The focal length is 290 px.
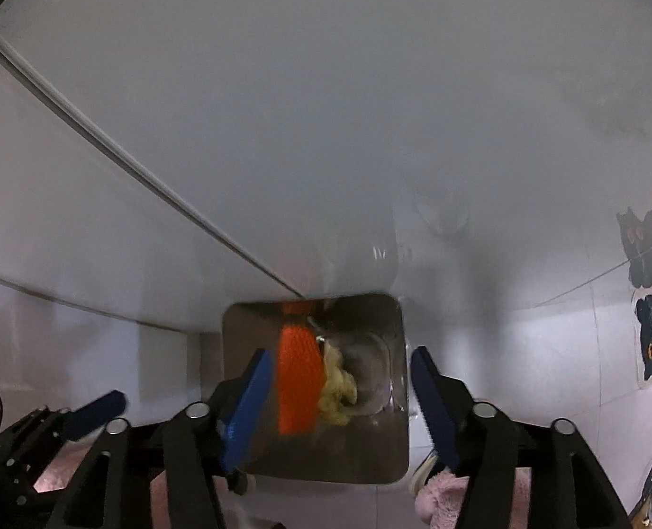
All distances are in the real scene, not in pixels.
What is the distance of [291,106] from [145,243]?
133mm

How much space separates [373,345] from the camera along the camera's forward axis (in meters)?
0.266

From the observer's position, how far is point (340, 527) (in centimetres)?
48.4

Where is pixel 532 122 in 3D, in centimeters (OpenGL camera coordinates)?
(6.4, 4.7, -6.7)

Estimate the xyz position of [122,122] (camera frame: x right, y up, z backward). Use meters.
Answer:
(-0.062, 0.044, -0.065)

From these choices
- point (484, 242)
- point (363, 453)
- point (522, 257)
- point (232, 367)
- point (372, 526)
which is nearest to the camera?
point (484, 242)

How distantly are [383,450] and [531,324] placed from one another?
50.4cm

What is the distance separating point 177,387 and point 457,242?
0.644 meters

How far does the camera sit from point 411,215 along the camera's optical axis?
134 mm

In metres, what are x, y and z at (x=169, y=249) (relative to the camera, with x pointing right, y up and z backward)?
(-0.098, 0.011, -0.163)

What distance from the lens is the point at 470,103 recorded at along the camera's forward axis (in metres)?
0.066

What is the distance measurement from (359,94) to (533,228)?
0.450ft

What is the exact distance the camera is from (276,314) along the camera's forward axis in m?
0.300

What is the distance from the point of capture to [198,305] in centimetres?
34.0

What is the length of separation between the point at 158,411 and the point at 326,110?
641mm

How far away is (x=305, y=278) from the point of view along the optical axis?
9.20 inches

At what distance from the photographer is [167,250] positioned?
0.547 ft

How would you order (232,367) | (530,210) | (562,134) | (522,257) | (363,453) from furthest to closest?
(232,367) → (363,453) → (522,257) → (530,210) → (562,134)

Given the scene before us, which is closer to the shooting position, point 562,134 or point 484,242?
point 562,134

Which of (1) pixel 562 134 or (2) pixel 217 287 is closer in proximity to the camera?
(1) pixel 562 134

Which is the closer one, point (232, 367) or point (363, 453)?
point (363, 453)

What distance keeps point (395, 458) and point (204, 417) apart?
23.4 cm

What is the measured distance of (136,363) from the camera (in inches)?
17.91
